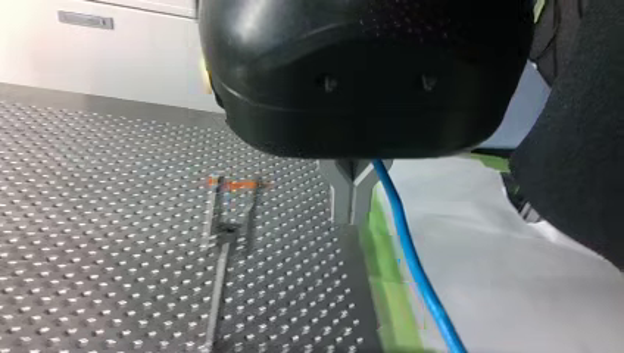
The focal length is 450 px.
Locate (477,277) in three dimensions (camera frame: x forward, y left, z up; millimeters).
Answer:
(544, -195, -105)

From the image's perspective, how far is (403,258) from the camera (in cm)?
52.5

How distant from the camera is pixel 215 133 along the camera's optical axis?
2.233ft

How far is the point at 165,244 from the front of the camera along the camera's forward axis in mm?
456

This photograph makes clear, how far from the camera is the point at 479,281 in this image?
1.762 feet

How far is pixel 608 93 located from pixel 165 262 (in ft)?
2.06

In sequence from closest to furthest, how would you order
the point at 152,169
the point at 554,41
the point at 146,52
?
1. the point at 152,169
2. the point at 554,41
3. the point at 146,52

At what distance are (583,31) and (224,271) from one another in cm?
71.9

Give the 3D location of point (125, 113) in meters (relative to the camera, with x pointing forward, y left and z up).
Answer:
(0.670, 0.286, 0.114)

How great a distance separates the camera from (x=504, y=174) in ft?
2.69

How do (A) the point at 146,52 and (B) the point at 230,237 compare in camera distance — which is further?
(A) the point at 146,52

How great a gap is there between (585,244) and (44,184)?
0.73 m

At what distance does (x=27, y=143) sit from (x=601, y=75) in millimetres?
782

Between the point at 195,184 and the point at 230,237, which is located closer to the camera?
the point at 230,237

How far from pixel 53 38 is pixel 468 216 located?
102.3 centimetres

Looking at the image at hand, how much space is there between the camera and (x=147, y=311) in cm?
38.5

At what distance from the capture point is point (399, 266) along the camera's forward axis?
20.08 inches

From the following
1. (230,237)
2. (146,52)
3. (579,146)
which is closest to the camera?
(230,237)

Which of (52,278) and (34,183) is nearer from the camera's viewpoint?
(52,278)

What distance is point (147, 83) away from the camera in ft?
3.77

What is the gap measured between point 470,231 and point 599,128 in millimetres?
239

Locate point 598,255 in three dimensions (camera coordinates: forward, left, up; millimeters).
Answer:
(666, -417, -96)

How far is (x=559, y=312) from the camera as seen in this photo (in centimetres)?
52.0
